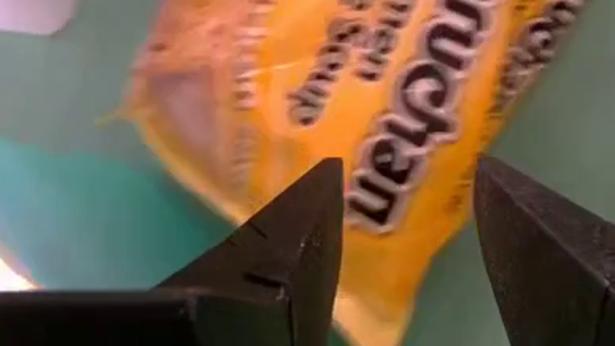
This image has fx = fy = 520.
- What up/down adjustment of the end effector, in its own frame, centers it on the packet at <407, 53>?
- 2.4 centimeters up
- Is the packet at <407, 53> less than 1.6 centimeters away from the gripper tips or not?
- No
